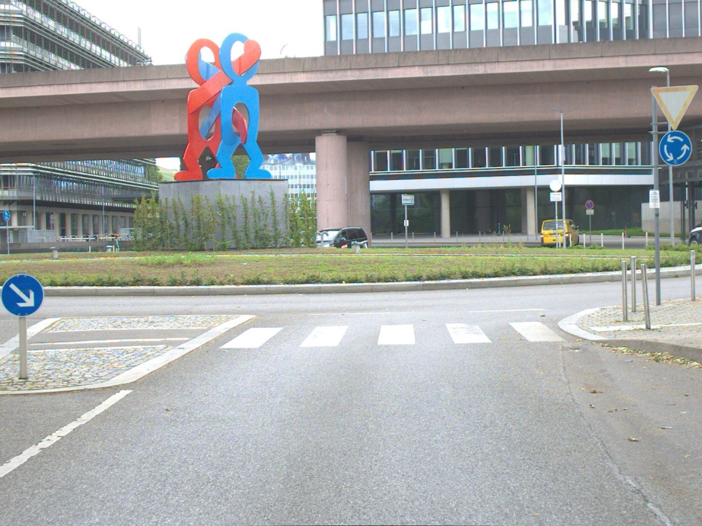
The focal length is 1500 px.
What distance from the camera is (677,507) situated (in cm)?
843

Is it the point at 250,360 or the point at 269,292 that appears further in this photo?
the point at 269,292

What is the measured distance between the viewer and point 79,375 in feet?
49.7

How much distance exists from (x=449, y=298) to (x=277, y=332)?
10293 mm

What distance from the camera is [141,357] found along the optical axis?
17.7 m

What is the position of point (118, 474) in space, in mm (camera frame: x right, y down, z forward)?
(-1438, 1303, 9307)

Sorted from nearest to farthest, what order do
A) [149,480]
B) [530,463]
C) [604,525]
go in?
[604,525], [149,480], [530,463]

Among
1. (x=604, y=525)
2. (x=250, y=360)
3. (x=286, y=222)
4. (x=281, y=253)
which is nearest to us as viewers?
(x=604, y=525)

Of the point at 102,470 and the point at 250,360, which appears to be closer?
the point at 102,470

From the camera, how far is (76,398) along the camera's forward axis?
44.5 feet

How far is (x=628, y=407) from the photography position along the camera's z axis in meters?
13.1

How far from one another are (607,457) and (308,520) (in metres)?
2.93

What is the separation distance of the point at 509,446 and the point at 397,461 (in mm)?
1115

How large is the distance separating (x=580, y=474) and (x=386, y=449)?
1576 millimetres

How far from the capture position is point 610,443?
10.7m

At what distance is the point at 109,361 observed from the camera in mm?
17129

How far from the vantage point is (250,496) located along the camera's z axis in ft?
28.1

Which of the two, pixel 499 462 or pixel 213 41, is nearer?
pixel 499 462

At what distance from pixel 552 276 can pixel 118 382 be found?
23763mm

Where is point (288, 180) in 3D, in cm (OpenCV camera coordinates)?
(-212, -280, 5126)

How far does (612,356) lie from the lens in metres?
17.7

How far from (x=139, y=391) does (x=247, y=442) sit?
3446mm

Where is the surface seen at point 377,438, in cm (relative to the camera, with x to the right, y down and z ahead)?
(19, 127, 1094)
